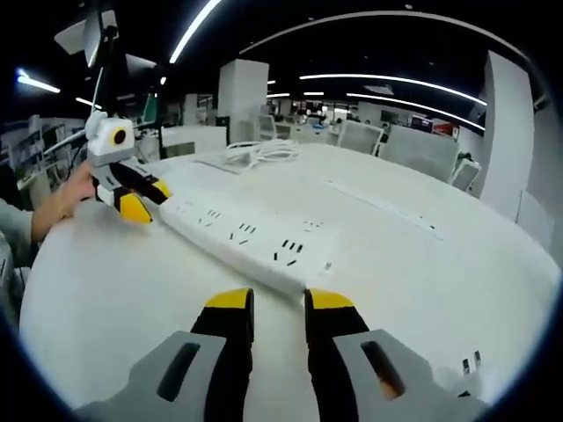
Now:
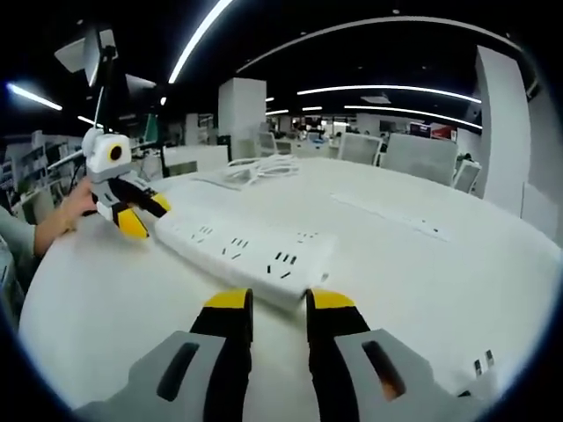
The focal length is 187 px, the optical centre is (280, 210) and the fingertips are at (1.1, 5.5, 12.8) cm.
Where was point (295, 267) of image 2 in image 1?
[301, 255]
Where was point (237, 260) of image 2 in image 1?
[245, 246]
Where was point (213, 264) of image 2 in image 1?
[220, 248]
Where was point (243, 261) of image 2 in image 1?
[250, 247]
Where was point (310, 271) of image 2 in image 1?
[316, 260]
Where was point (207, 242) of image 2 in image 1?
[214, 226]
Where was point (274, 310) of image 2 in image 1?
[279, 297]
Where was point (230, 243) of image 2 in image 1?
[237, 229]
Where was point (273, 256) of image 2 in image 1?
[280, 243]
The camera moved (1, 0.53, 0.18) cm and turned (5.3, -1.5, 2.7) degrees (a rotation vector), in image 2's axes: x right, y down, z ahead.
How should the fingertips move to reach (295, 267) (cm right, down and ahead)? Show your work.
Same point in image 1: (301, 255)
Lens distortion: too large to triangulate
Depth by eye ~ 14.0 cm
Right of the camera = (x - centre x) * depth / focal length = (295 - 280) * 14.0 / 187 = 1.1 cm
Down from the camera = (y - centre y) * depth / focal length = (267 - 210) * 14.0 / 187 = 4.3 cm
Offset = (right, down, depth) - fingertips = (1.1, 4.3, 14.0) - (1.1, 5.5, 12.8) = (0.0, -1.2, 1.2) cm
Between the fingers? maybe
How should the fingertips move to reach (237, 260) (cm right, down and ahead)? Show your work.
Same point in image 1: (245, 246)
Lens distortion: small
Without the rotation = (245, 246) rotated by (-5.3, 1.5, -2.7) degrees = (251, 266)
Shift in x = 251 - 237 = 14 px
Pixels from centre = 251 - 280 = -29 px
Depth = (focal length * move right - pixels from centre * move ahead) / shift = (187 * 1 - (-29) * 0.18) / 14 = (187 - (-5.22)) / 14 = 192.22 / 14 = 13.7 cm
Right of the camera ~ -3.3 cm
Down from the camera ~ 3.9 cm
Offset = (right, down, depth) - fingertips = (-3.3, 3.9, 13.7) - (1.1, 5.5, 12.8) = (-4.4, -1.6, 0.9) cm
Between the fingers? maybe
